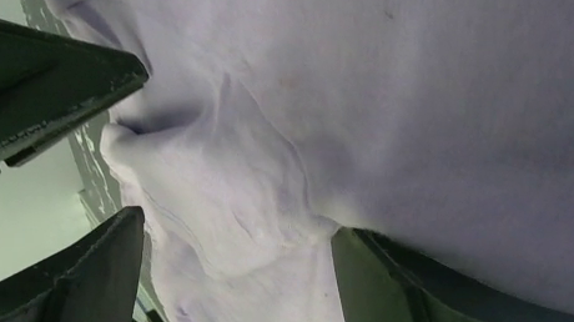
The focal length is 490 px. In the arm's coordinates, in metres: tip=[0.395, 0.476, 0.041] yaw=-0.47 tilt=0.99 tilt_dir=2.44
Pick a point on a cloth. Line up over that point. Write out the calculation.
Cloth: pixel (382, 36)
Spot straight below the gripper: (294, 188)
Gap right in the image ≈ 0.021 m
Gap up in the image ≈ 0.060 m
Image right, in the arm's axes = (cos(yaw), sin(yaw)) = (cos(-0.47), sin(-0.47)) = (0.892, -0.453)
Image up, in the arm's axes = (-sin(yaw), cos(yaw)) = (0.453, 0.892)
Move = gap right · image right + gap up · image up = 0.021 · (0.892, -0.453) + 0.060 · (0.453, 0.892) = (0.046, 0.044) m
New position = tip + move = (0.395, 0.476) + (0.046, 0.044) = (0.441, 0.520) m
Distance to move = √(0.046² + 0.044²) = 0.064 m
Lined up before moving (within 0.02 m)? 0.064 ≥ 0.02, so no
